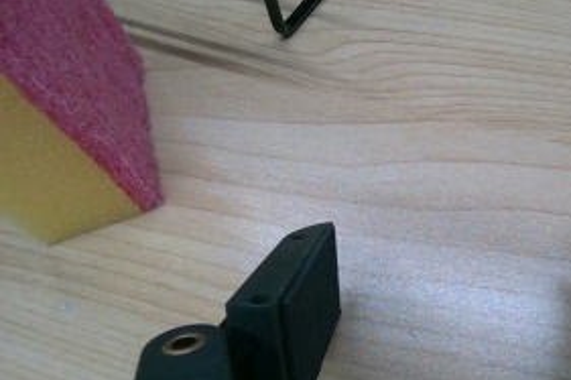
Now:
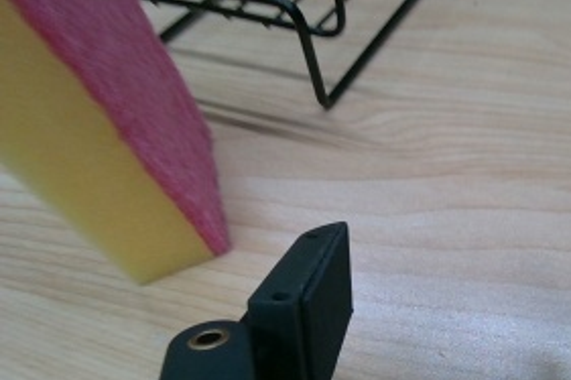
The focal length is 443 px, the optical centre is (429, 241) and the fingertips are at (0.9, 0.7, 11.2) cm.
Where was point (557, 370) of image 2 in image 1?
[546, 355]
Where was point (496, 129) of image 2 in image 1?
[484, 69]
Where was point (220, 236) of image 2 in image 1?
[150, 190]
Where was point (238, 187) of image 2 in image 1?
[174, 129]
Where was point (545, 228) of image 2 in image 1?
[537, 187]
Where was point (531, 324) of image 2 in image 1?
[517, 299]
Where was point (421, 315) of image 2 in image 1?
[389, 287]
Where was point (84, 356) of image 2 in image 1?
out of view
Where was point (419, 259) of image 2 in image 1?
[388, 219]
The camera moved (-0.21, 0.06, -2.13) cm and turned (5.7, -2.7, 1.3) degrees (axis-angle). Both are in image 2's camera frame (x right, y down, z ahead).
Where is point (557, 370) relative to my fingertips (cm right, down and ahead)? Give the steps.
Same point in image 1: (546, 355)
Lens distortion: small
Without the rotation = (546, 355) rotated by (-5.7, 2.7, -1.3) degrees = (576, 402)
Disparity in y = 402 - 370 = 32 px
Pixels from centre = 402 - 241 = 161 px
Depth = (focal length * move down - pixels from centre * move ahead) / disparity = (443 * 0.06 - 161 * (-2.13)) / 32 = (26.58 - (-342.93)) / 32 = 369.51 / 32 = 11.5 cm
Right of the camera = (x - centre x) * depth / focal length = (557 - 429) * 11.5 / 443 = 3.3 cm
Down from the camera = (y - centre y) * depth / focal length = (370 - 241) * 11.5 / 443 = 3.3 cm
Offset = (right, down, depth) - fingertips = (3.3, 3.3, 11.5) - (0.9, 0.7, 11.2) = (2.4, 2.6, 0.3) cm
Is that point where the fingertips would close? no
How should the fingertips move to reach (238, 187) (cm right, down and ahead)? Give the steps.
Same point in image 1: (174, 129)
Lens distortion: small
Without the rotation = (174, 129) rotated by (-5.7, 2.7, -1.3) degrees = (204, 182)
Disparity in x = 204 - 238 = -34 px
Pixels from centre = 204 - 429 = -225 px
Depth = (focal length * move right - pixels from centre * move ahead) / disparity = (443 * (-0.21) - (-225) * (-2.13)) / (-34) = (-93.03 - 479.25) / (-34) = -572.28 / (-34) = 16.8 cm
Right of the camera = (x - centre x) * depth / focal length = (238 - 429) * 16.8 / 443 = -7.2 cm
Down from the camera = (y - centre y) * depth / focal length = (187 - 241) * 16.8 / 443 = -2.0 cm
Offset = (right, down, depth) - fingertips = (-7.2, -2.0, 16.8) - (0.9, 0.7, 11.2) = (-8.1, -2.7, 5.6) cm
Is that point where the fingertips would close? no
